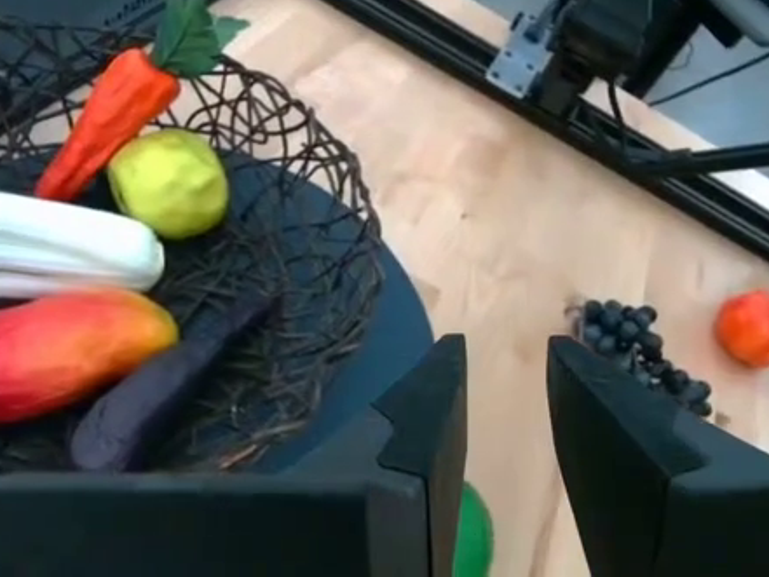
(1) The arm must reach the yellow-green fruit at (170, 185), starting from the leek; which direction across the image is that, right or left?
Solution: right
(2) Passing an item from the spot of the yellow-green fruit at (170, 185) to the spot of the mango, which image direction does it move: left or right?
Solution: left
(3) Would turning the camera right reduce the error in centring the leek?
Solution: no
